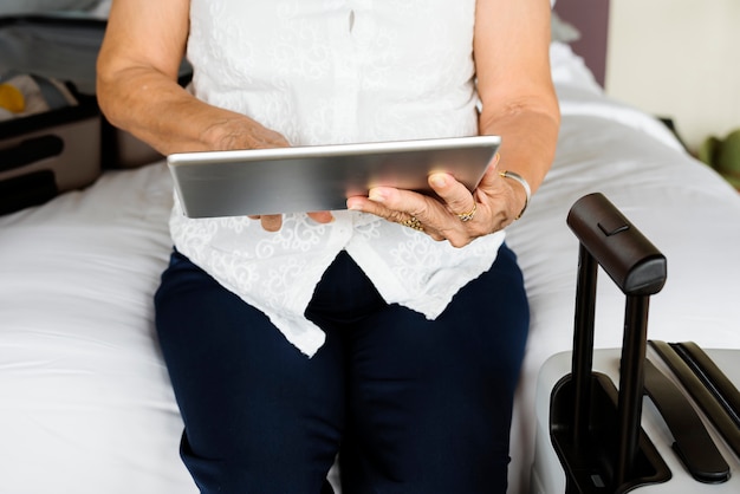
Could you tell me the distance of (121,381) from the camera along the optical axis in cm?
95

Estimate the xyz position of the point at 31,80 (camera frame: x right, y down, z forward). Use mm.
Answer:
(-640, -314, 1591)

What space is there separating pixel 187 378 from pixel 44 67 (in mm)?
1024

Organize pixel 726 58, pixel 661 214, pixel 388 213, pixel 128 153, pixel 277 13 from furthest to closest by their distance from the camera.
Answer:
pixel 726 58 → pixel 128 153 → pixel 661 214 → pixel 277 13 → pixel 388 213

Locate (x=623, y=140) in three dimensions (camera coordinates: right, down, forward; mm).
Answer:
(499, -210, 1655)

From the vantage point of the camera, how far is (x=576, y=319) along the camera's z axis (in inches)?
27.9

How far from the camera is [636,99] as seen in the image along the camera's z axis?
285 cm

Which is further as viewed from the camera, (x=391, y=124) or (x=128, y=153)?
(x=128, y=153)

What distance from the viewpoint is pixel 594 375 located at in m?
0.75

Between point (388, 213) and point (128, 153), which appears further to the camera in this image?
point (128, 153)

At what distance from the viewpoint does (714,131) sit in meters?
2.89

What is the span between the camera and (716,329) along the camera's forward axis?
1.01m

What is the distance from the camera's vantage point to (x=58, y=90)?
1.58m

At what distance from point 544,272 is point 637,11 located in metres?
1.89

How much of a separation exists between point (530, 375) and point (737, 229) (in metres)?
0.45

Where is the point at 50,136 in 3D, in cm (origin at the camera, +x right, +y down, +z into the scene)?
(-56, -19, 147)

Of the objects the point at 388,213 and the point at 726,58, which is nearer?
the point at 388,213

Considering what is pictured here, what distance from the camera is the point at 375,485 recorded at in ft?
2.80

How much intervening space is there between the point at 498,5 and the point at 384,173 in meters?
0.40

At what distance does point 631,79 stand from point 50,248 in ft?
7.19

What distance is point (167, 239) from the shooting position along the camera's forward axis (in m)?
1.27

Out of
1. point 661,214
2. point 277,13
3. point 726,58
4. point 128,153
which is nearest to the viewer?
point 277,13

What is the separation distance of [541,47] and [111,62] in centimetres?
53
